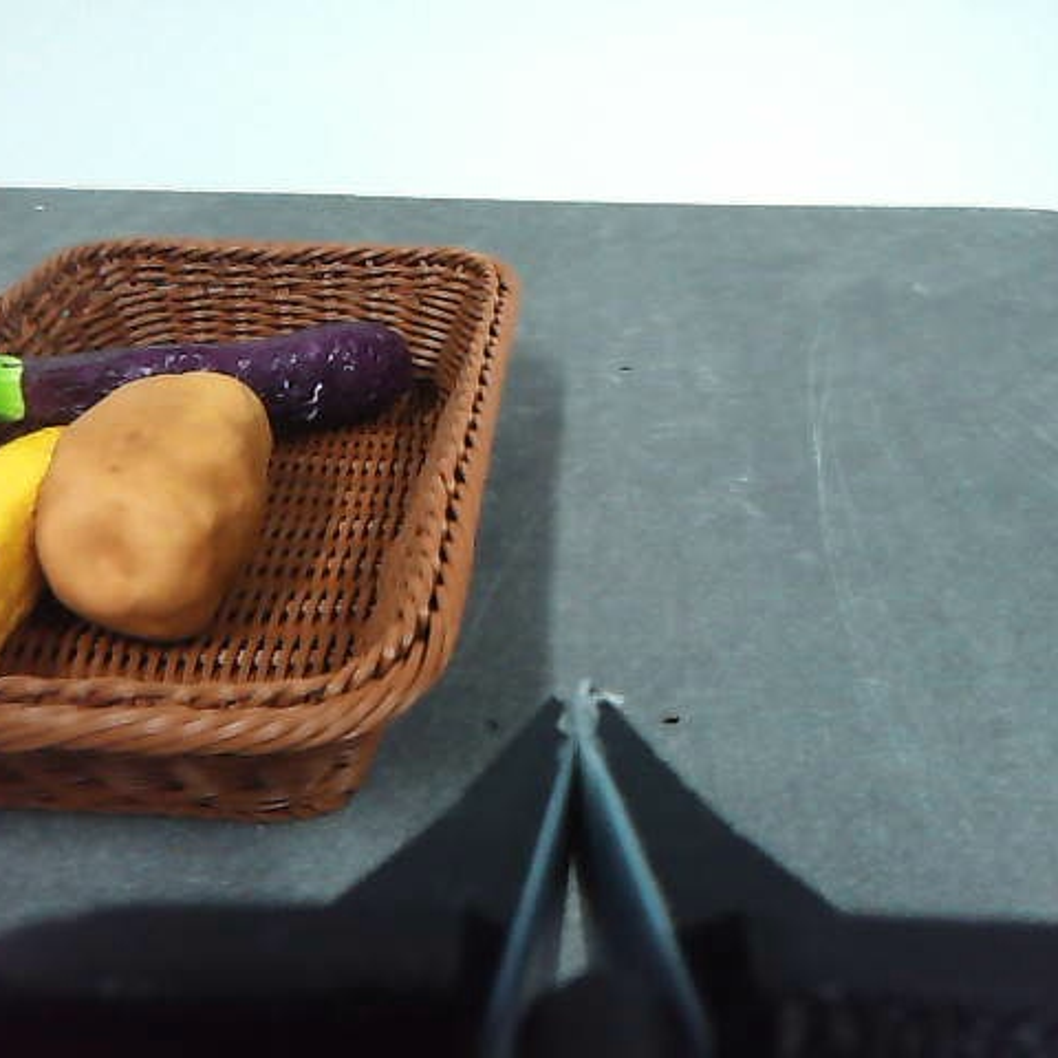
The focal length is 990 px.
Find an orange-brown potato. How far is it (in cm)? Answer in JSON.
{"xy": [153, 501], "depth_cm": 26.8}
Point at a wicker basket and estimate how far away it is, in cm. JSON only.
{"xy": [250, 721], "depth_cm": 20.6}
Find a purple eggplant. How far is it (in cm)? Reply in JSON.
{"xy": [333, 373], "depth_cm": 37.5}
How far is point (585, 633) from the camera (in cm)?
32.6
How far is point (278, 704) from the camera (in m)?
0.212
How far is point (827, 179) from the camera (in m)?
0.720
